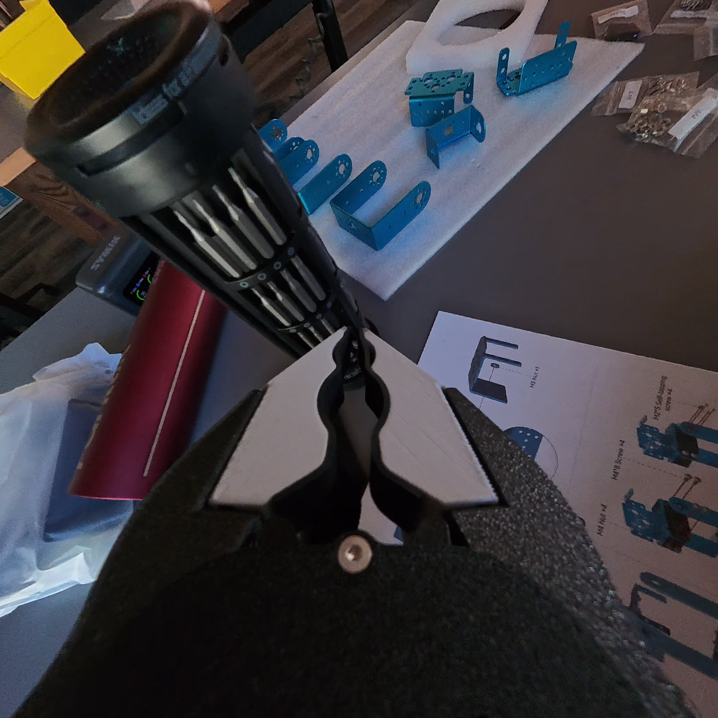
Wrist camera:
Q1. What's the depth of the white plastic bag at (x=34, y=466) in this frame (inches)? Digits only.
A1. 8.2

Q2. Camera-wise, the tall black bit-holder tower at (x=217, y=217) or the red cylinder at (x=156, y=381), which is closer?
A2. tall black bit-holder tower

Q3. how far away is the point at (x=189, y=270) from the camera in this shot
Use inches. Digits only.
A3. 4.1

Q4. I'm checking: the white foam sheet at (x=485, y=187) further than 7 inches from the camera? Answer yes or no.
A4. yes

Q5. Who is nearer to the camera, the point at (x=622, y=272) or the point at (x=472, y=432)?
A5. point at (x=472, y=432)

